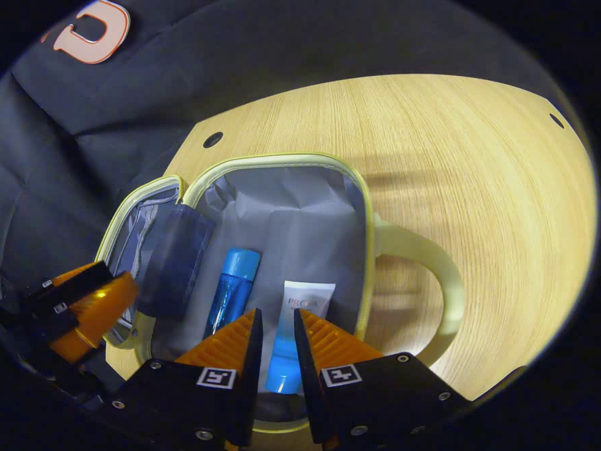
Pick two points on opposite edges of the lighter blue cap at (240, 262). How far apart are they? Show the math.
Real size ≈ 3.6 cm
Endpoints: (225, 258), (257, 267)
Size in the image = √((257 - 225)² + (267 - 258)²) = 33 px
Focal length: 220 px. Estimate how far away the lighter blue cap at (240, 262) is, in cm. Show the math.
Depth = focal length × real size / size in the image = 220 × 3.6 / 33 = 24.0 cm
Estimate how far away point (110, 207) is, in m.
0.56
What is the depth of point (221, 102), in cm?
42.6
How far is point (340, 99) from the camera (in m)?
0.32
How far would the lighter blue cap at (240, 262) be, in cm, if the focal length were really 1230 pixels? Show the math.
Depth = focal length × real size / size in the image = 1230 × 3.6 / 33 = 134.2 cm
